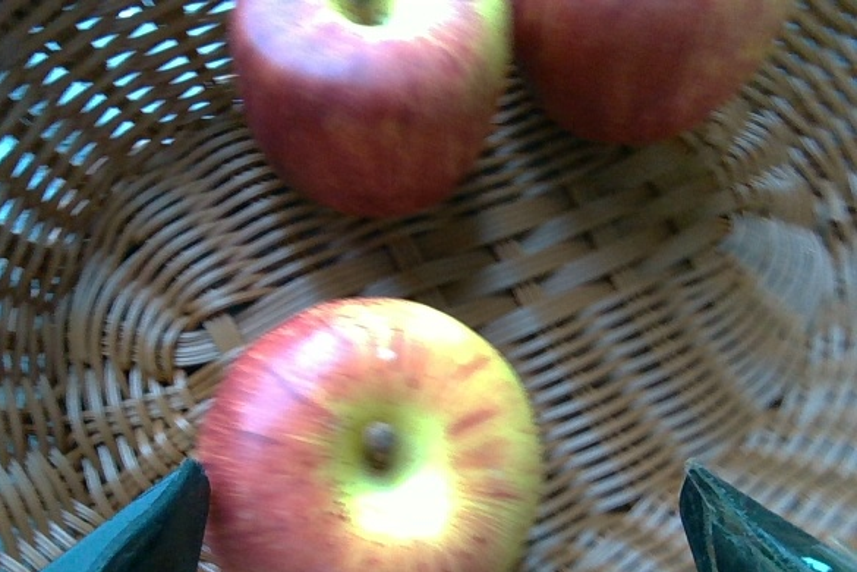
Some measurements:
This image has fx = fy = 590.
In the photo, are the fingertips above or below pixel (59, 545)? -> Above
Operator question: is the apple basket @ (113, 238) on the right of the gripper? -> No
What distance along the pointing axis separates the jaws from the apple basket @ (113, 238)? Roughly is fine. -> 4 in
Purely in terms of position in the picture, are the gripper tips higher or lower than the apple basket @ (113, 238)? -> Lower
